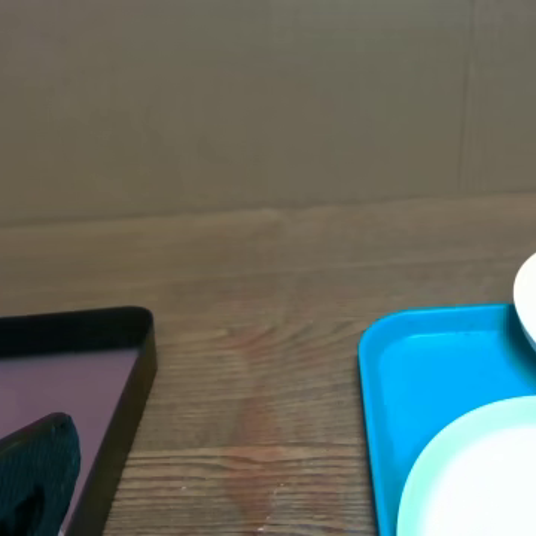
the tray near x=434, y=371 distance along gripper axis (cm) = 20.2
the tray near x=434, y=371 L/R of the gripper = right
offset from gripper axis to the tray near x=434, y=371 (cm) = 8.4 right / 14.1 down
